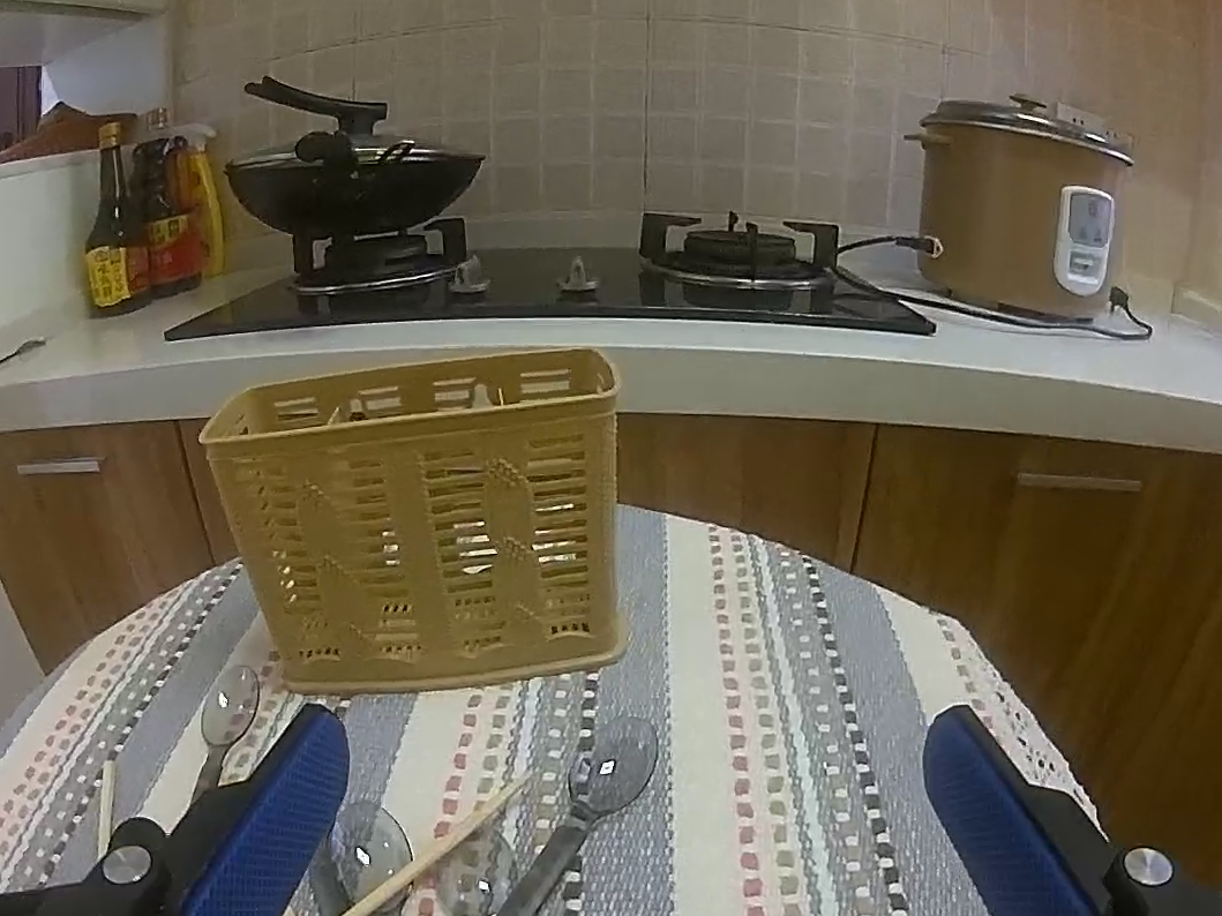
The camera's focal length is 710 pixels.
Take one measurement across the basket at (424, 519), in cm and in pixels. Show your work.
Real size ≈ 16.2 cm
Edges: (403, 366), (445, 686)
Size in pixels = √((445 - 403)² + (686 - 366)²) = 323 px
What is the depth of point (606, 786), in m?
0.29
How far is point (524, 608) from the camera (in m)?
0.33
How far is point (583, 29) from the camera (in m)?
0.85
